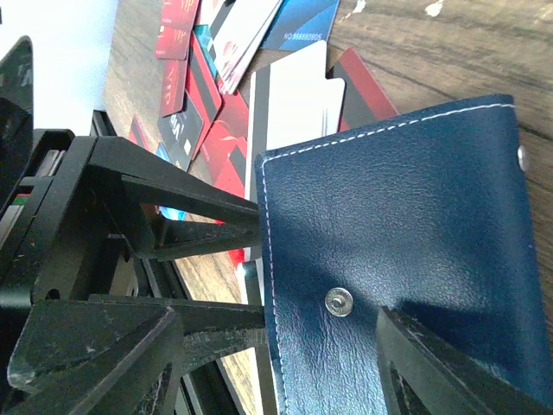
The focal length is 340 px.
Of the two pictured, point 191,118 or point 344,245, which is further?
point 191,118

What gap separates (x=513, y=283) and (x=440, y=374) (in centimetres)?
3.0

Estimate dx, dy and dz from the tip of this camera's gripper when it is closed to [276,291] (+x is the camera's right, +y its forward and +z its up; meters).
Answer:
(-0.001, 0.019, 0.006)

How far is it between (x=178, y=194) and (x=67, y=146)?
0.052 metres

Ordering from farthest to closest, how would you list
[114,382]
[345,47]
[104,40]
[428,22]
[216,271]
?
[104,40]
[216,271]
[345,47]
[428,22]
[114,382]

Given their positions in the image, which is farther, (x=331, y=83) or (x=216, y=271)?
(x=216, y=271)

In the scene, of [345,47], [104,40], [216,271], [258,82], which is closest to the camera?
[345,47]

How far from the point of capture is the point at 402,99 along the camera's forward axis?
114mm

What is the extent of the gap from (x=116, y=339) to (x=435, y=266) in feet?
0.283

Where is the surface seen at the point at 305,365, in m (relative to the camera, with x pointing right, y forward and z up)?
(0.010, 0.108, -0.051)

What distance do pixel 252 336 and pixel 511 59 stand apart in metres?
0.113

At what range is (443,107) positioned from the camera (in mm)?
84

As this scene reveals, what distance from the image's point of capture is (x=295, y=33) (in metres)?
0.158

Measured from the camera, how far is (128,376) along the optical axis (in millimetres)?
66

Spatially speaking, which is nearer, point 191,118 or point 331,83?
point 331,83

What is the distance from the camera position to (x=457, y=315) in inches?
3.22

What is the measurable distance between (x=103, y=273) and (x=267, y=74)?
0.124 meters

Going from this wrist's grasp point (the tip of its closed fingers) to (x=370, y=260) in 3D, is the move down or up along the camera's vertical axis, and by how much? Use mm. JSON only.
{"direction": "up", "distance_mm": 19}

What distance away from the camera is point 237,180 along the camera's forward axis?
0.632 ft

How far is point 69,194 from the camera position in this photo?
11.2 centimetres

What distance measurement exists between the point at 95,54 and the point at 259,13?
0.464 meters

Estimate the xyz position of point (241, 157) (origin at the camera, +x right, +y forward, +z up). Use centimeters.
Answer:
(-1.9, 19.0, 2.8)

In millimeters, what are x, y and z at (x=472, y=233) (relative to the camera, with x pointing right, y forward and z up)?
(47, 80, -6)

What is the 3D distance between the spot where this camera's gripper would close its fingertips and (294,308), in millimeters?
16

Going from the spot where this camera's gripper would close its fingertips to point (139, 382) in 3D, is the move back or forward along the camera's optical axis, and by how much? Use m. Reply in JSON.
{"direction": "back", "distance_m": 0.024}

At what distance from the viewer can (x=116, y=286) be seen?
0.147 meters

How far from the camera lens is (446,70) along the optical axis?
102 millimetres
